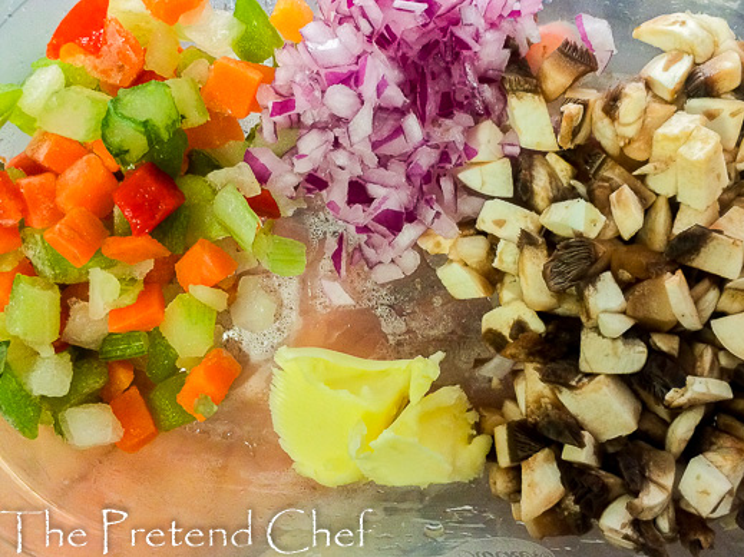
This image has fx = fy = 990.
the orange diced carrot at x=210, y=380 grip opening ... 0.8 centimeters.
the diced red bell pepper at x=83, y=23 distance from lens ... 18.6 centimeters.
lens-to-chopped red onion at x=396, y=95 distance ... 18.5 centimeters.
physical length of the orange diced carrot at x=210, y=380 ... 1.4 centimeters.
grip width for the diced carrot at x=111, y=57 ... 1.4 centimeters.
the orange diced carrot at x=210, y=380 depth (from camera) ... 19.3 centimeters.
